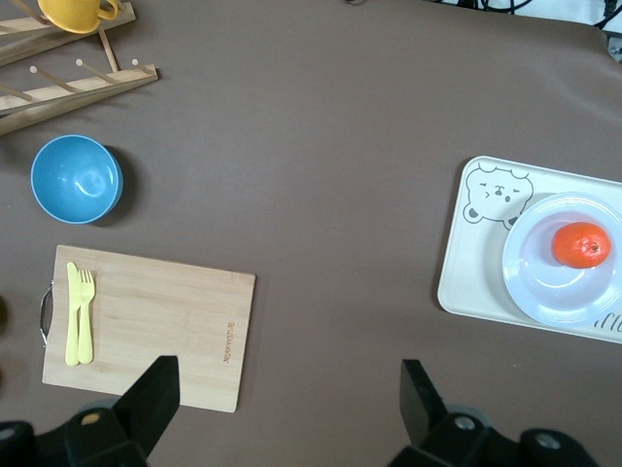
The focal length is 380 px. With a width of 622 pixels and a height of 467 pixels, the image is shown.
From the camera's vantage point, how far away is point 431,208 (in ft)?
2.061

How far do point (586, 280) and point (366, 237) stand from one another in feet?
1.246

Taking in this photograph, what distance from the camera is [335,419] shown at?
648 millimetres

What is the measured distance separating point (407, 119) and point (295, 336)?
40.7cm

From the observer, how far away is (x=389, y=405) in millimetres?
647

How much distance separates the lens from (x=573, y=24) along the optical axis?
610mm

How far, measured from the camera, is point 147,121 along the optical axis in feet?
2.022

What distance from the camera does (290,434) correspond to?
64.9 cm

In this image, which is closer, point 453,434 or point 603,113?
point 453,434

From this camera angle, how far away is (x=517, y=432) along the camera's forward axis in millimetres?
648

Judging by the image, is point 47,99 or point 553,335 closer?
point 47,99

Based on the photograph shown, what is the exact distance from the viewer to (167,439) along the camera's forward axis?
647mm

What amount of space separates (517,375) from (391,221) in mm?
345

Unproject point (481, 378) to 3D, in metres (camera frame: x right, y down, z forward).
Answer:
(0.288, 0.243, 0.644)

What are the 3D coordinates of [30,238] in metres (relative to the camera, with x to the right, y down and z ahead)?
(-0.475, 0.002, 0.626)

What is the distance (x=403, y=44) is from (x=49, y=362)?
0.794 meters

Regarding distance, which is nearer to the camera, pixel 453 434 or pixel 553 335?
pixel 453 434
